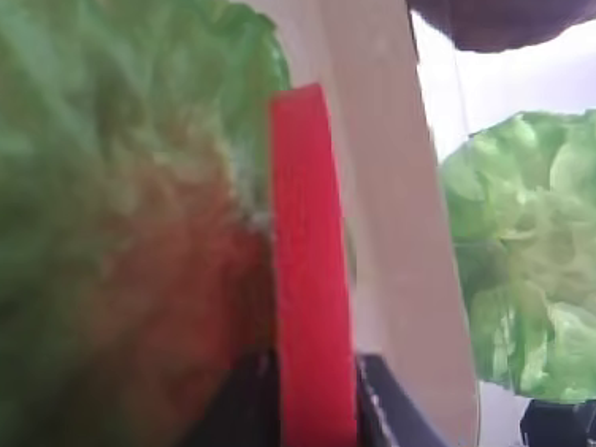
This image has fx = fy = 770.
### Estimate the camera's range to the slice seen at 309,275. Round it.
I'd say 9 centimeters.

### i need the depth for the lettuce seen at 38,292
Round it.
About 11 centimeters.

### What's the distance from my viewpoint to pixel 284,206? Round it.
I'd say 9 centimeters.

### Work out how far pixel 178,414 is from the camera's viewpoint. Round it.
Roughly 14 centimeters from the viewpoint.

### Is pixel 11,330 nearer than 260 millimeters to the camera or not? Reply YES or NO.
YES

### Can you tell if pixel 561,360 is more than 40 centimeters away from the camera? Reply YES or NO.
NO

